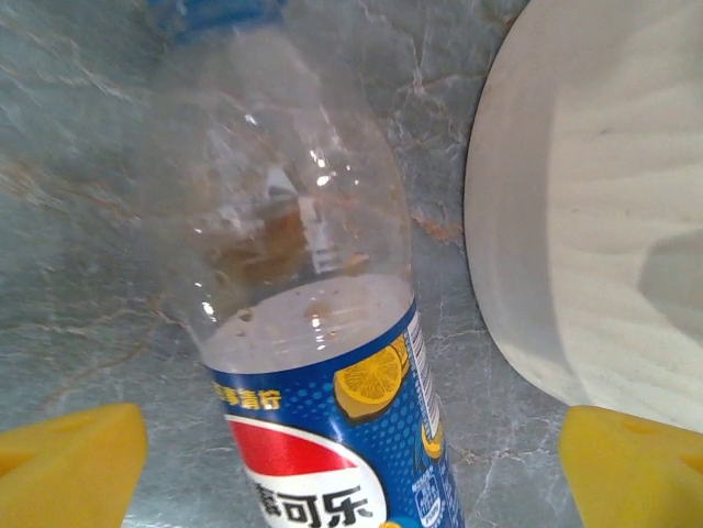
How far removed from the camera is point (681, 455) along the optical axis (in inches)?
2.71

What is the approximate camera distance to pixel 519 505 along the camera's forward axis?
0.732ft

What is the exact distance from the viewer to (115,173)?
4.60 inches

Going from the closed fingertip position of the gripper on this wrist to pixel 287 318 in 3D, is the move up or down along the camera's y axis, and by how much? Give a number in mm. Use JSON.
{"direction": "up", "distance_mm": 23}

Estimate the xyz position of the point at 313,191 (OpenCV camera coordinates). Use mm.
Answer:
(-7, -16, 95)

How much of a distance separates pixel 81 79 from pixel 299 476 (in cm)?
11.3

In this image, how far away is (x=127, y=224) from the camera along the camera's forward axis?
0.12 metres

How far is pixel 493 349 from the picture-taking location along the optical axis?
0.20 meters

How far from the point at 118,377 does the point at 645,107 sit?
16.0cm

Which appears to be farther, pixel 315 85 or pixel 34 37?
pixel 315 85

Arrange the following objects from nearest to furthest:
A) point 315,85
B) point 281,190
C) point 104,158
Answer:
1. point 281,190
2. point 104,158
3. point 315,85

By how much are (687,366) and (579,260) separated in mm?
37

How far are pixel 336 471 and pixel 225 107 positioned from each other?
87mm

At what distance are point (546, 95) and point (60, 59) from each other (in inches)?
5.47

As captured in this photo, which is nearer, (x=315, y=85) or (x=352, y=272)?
(x=352, y=272)

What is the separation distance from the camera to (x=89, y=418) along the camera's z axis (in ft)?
0.27

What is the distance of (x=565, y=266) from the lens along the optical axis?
0.435ft

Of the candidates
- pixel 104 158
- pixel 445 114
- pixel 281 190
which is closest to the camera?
pixel 281 190

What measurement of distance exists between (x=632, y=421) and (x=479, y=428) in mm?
128

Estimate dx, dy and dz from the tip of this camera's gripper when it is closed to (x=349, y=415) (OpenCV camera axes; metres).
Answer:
(0.000, -0.001, 0.002)

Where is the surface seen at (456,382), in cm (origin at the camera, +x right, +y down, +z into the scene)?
(4.8, 5.1, 18.8)

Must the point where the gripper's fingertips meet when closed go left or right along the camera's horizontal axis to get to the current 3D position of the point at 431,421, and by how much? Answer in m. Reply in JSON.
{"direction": "right", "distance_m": 0.021}

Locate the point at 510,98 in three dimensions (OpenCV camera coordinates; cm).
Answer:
(5.8, -5.9, 15.2)

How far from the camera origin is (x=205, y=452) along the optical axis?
0.14 metres

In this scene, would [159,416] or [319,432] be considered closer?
[319,432]

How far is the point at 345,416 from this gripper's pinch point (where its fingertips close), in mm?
3

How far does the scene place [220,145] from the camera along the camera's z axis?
0.10 metres
